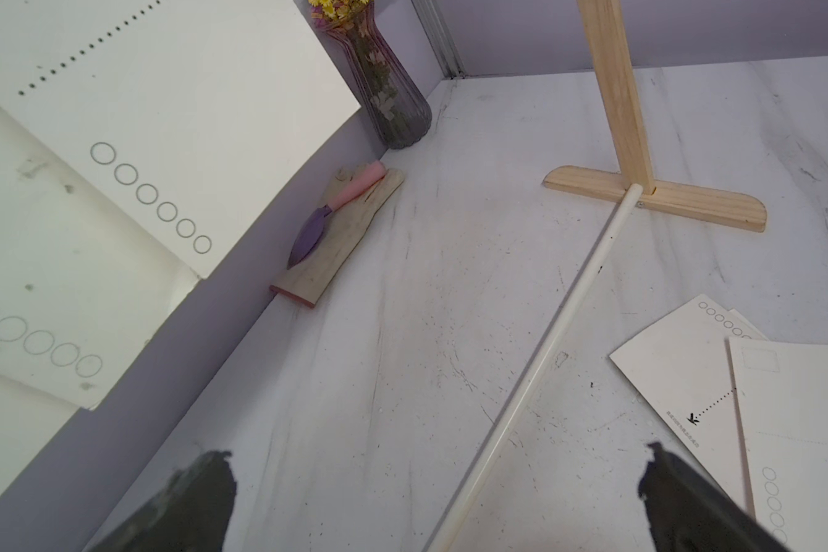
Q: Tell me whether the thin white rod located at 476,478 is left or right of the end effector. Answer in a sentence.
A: The side of the gripper that the thin white rod located at 476,478 is on is the right.
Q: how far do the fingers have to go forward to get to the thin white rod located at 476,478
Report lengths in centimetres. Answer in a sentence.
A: Projected onto the approach axis, the distance from the fingertips to the thin white rod located at 476,478 comes to 15.8 centimetres.
